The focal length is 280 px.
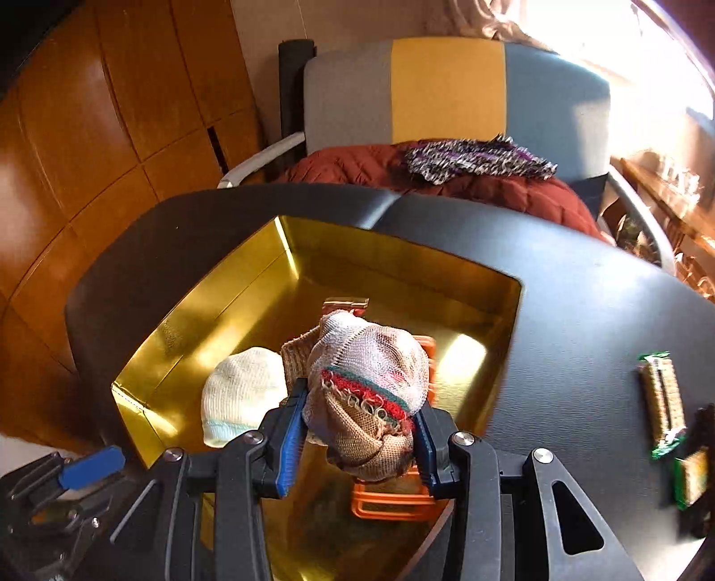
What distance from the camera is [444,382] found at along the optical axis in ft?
0.670

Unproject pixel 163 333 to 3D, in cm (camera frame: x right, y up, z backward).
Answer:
(-19.0, -2.0, -22.2)

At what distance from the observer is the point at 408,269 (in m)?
0.259

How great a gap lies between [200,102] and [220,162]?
35.2 centimetres

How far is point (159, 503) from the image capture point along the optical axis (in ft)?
0.154

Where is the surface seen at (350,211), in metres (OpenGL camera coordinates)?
(-0.010, 0.156, -0.404)

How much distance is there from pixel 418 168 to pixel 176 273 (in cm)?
55.5

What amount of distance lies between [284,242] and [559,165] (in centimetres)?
84.8

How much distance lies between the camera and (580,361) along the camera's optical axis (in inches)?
7.57

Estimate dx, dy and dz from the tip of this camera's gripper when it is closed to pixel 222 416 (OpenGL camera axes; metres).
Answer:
(-0.090, -0.032, -0.029)

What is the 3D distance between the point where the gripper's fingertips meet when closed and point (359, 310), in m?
0.112

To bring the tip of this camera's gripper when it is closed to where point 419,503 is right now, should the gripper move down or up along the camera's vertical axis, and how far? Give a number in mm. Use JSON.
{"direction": "down", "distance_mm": 70}

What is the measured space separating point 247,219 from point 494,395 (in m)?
0.465

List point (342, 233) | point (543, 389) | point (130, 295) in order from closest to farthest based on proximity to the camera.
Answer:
point (543, 389) → point (342, 233) → point (130, 295)

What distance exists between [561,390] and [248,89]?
5.665ft

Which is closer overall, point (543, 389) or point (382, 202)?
point (543, 389)

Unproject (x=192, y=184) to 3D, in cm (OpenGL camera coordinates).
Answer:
(-75.9, 59.5, -100.6)

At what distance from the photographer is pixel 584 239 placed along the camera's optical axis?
0.297 meters

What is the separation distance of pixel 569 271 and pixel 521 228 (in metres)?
0.097

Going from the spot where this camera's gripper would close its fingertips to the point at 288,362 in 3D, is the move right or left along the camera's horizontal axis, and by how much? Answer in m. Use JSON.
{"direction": "left", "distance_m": 0.040}

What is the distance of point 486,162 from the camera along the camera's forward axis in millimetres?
493

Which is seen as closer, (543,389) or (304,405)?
(304,405)

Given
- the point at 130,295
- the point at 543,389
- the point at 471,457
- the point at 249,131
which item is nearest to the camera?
the point at 471,457

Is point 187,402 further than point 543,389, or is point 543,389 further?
point 187,402

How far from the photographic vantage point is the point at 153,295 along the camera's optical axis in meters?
0.359

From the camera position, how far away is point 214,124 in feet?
3.168

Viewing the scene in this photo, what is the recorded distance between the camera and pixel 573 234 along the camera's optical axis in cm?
30.7
